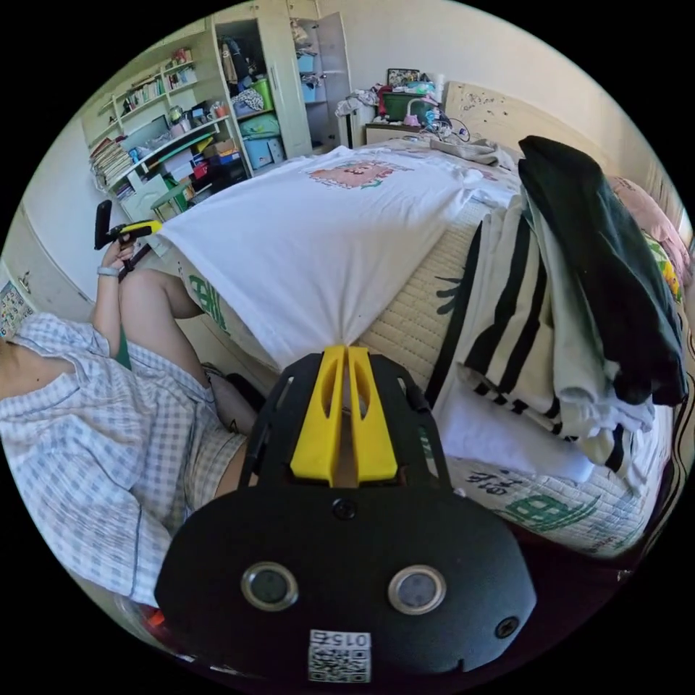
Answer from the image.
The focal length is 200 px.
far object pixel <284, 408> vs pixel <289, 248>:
pixel <289, 248>
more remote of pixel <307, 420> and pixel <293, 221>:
pixel <293, 221>
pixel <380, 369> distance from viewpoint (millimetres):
98
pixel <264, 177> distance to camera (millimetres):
483
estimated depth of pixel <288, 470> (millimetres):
59
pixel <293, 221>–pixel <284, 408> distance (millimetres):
382
